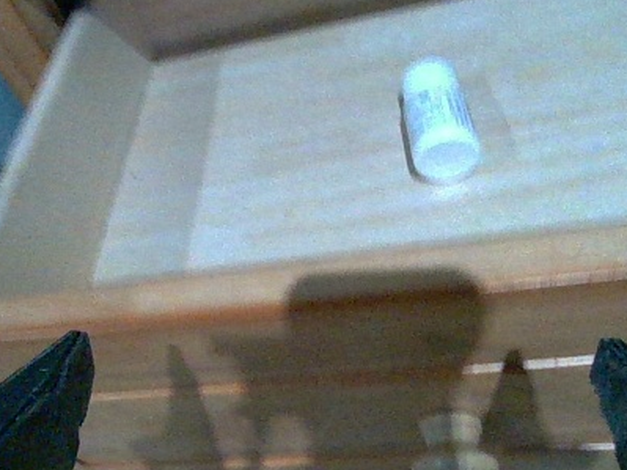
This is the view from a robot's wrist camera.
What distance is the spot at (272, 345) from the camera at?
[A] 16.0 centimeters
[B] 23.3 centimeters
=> A
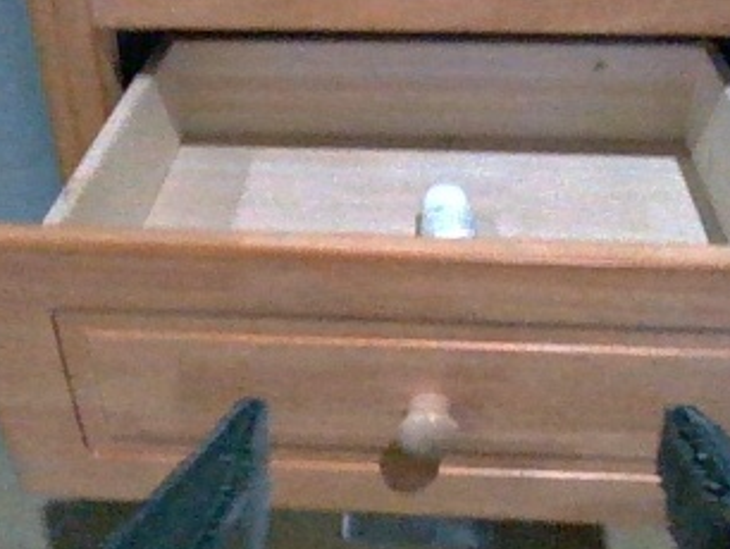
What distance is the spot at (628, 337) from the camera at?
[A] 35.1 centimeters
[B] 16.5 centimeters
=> A
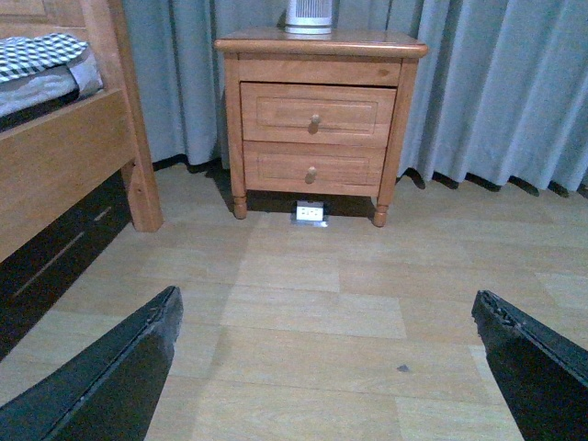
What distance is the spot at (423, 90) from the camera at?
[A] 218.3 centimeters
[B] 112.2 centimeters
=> B
